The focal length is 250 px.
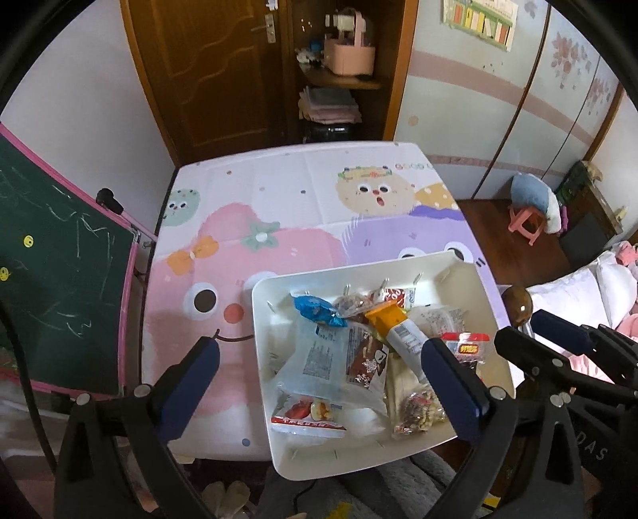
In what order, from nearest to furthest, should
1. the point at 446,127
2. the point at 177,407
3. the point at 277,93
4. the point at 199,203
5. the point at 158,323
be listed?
the point at 177,407, the point at 158,323, the point at 199,203, the point at 446,127, the point at 277,93

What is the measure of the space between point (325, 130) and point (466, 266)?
1.06 meters

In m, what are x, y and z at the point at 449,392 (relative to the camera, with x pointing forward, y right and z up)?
(0.078, 0.052, -0.048)

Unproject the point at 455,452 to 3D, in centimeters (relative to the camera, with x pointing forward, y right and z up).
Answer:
(75.0, 62.7, -82.5)

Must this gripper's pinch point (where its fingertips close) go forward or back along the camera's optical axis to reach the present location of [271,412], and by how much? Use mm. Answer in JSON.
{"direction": "forward", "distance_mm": 107}

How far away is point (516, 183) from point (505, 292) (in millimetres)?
1197

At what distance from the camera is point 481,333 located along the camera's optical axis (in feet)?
0.97

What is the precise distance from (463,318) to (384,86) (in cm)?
90.7

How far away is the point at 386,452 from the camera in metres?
0.22

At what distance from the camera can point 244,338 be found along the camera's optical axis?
350mm

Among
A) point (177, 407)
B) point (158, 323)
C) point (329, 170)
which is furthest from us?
point (329, 170)

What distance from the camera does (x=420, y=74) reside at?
65.8 cm

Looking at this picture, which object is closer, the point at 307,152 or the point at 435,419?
the point at 435,419

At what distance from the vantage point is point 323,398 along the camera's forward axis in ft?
0.78

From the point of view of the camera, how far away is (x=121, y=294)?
1.663 feet

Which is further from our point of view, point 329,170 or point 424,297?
point 329,170

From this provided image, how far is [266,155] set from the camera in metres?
0.56

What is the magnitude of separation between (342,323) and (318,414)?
12.1 cm

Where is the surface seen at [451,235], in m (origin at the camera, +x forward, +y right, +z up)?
(0.440, 0.270, 0.071)

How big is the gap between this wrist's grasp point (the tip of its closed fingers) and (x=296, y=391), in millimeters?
142

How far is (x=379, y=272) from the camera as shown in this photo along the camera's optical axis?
13.00 inches

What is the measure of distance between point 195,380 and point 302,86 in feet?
5.10

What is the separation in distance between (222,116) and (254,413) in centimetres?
160.6

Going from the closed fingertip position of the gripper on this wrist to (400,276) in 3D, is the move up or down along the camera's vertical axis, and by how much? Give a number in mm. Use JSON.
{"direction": "up", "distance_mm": 25}

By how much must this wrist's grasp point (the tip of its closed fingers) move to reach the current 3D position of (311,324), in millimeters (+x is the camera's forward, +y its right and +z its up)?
(181, -7, -35)

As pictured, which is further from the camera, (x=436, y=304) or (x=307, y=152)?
(x=307, y=152)

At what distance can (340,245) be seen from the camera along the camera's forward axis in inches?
16.83
